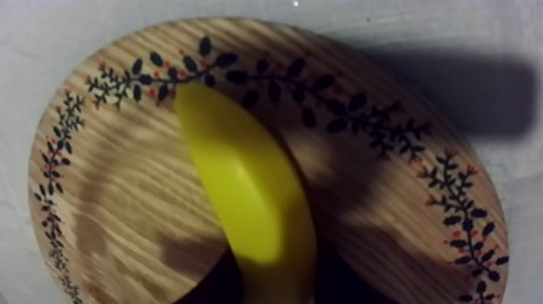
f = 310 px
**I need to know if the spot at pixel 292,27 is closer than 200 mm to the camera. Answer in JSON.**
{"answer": true}

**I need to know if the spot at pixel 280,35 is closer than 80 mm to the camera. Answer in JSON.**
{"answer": false}

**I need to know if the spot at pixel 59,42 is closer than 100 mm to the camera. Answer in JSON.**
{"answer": false}

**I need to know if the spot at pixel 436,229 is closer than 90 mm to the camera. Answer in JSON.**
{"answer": false}

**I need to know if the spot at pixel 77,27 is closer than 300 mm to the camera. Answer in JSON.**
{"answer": true}

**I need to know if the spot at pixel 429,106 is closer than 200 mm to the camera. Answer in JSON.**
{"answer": true}

